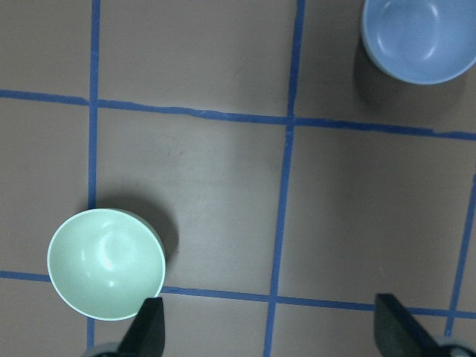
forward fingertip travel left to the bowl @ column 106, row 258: 278 mm
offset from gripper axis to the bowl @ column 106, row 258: Left by 187 mm, down by 76 mm
